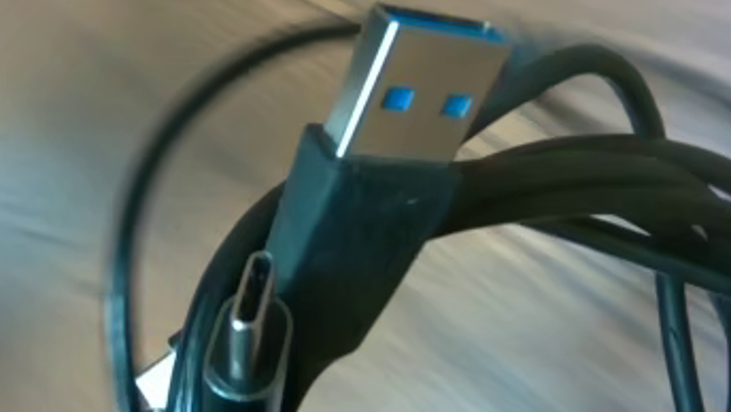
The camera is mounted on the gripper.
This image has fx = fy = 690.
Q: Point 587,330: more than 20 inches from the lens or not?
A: nope
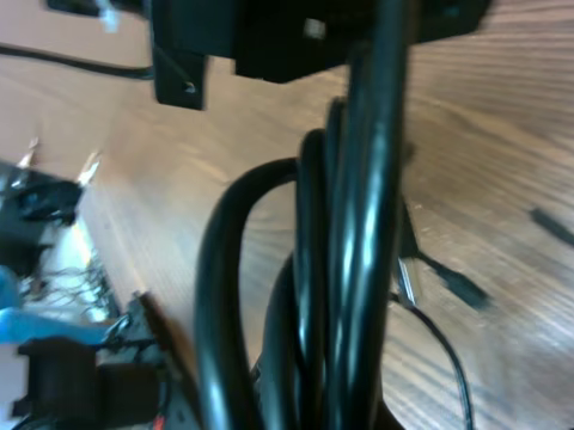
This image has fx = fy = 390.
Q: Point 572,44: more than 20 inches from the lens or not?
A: nope
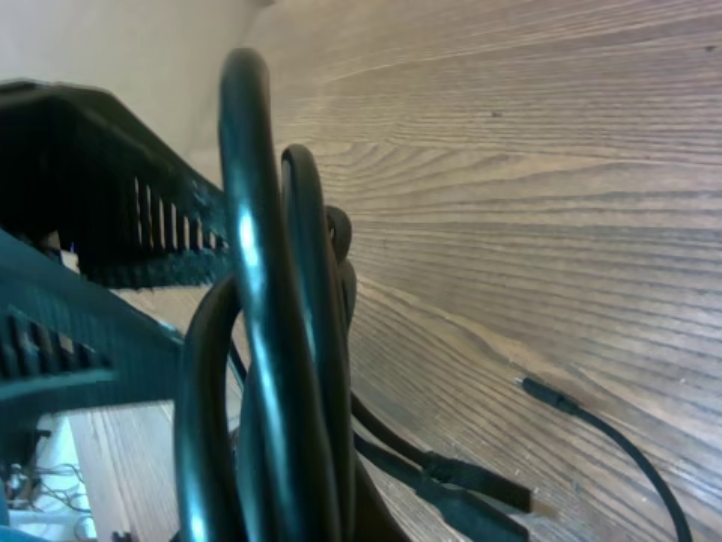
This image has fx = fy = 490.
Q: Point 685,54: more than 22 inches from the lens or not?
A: nope
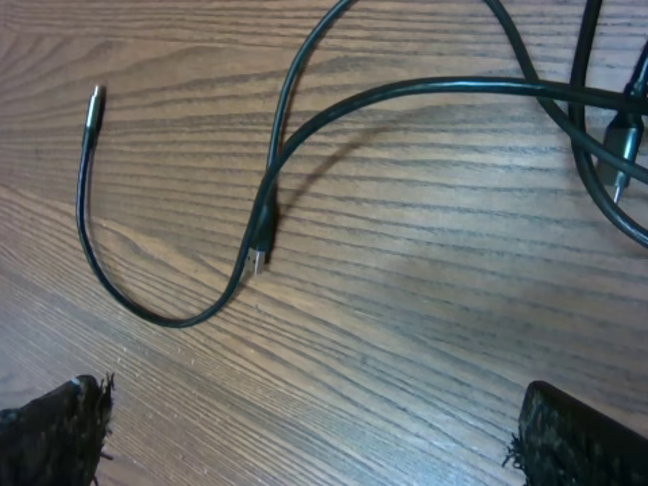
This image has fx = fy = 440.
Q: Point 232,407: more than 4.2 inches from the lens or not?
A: yep
